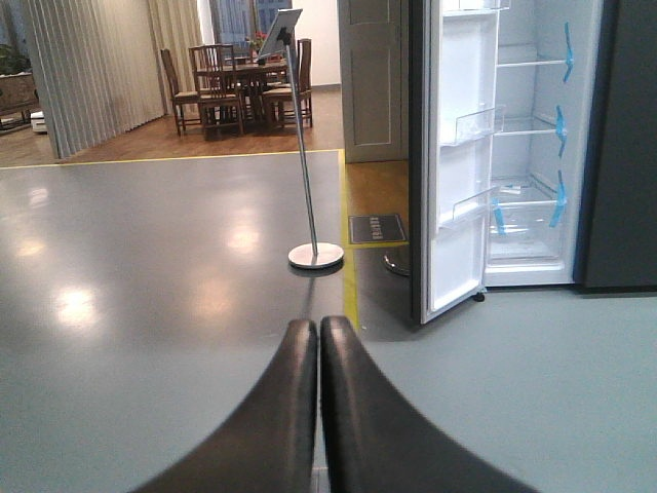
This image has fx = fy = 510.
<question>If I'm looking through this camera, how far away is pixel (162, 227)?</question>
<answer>Around 3.09 m</answer>
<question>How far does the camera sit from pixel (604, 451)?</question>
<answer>Around 1.24 m</answer>
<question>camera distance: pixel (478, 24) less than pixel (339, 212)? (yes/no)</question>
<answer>Yes</answer>
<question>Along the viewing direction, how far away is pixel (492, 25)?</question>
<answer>Around 1.58 m</answer>
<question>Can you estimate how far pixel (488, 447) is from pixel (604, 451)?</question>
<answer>Around 0.27 m</answer>
